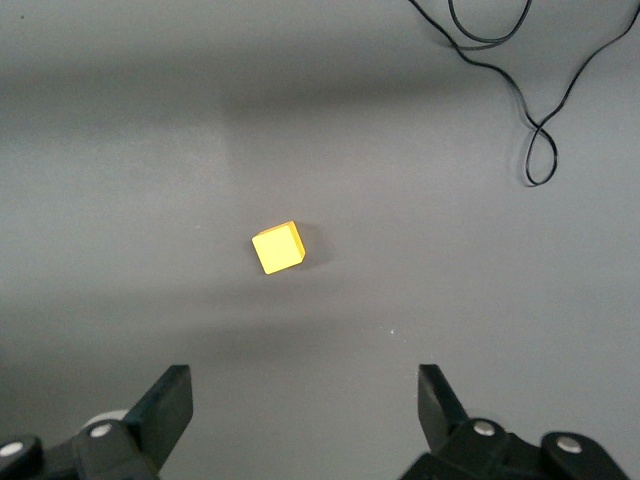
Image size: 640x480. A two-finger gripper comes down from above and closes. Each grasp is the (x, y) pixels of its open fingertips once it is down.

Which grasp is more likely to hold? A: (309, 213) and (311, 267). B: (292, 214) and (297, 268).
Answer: B

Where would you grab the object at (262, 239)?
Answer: [[253, 252], [311, 242]]

